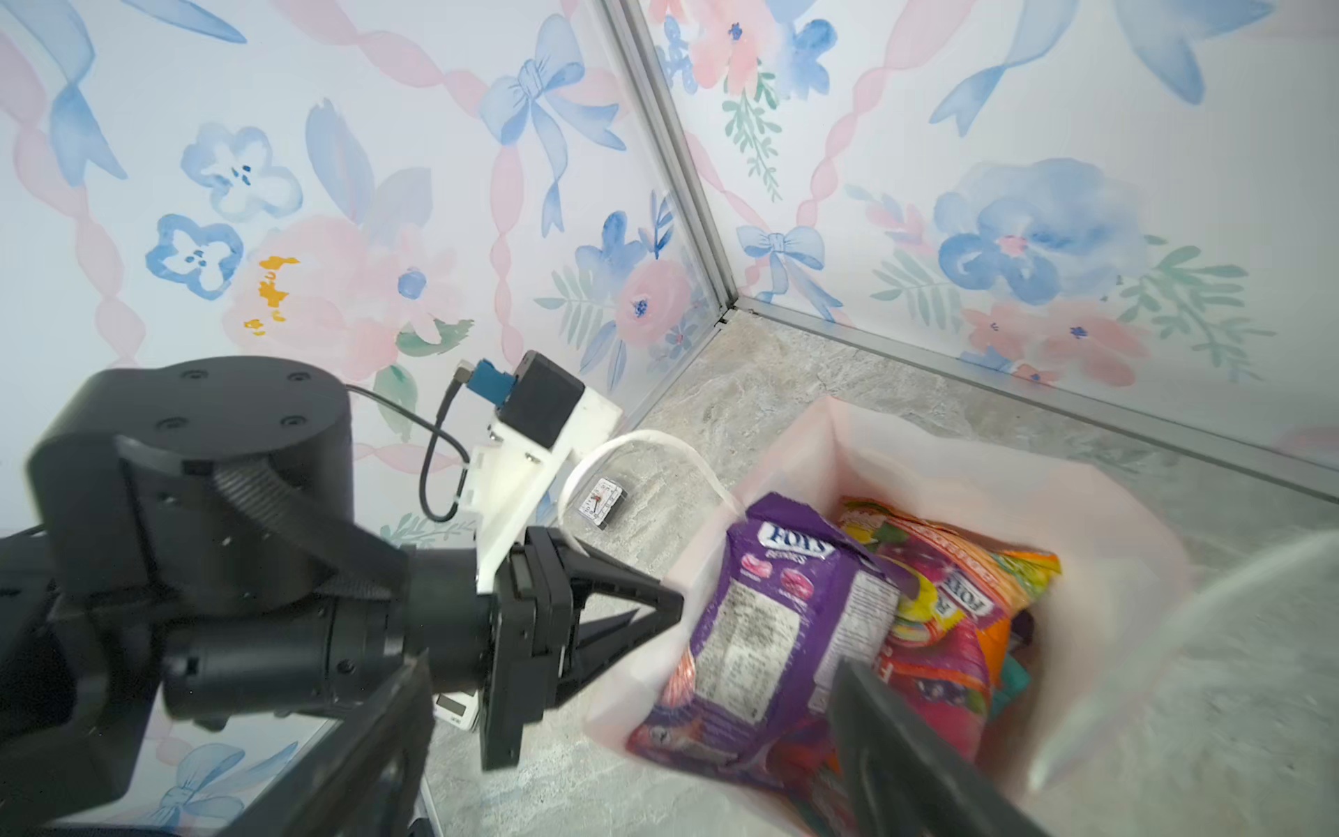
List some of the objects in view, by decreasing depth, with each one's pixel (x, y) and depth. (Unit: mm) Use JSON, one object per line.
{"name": "small white device", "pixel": [602, 499], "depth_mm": 617}
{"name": "orange candy bag", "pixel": [944, 651], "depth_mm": 251}
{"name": "purple candy bag", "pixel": [795, 596], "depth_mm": 242}
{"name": "white tote bag", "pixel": [1124, 572], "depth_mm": 197}

